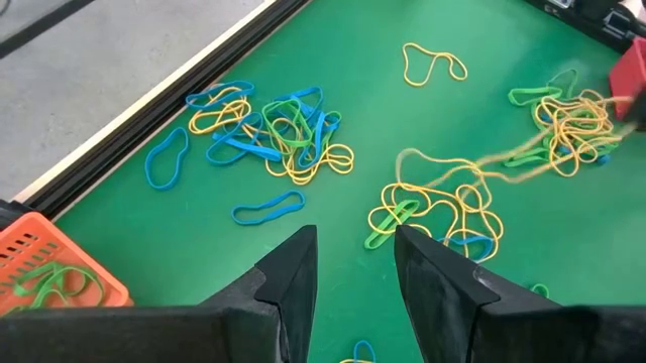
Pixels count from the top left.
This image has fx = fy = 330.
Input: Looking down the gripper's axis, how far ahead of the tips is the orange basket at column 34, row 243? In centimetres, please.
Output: 14.3 centimetres
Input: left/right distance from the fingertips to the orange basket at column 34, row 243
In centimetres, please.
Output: Left: 25.8 centimetres
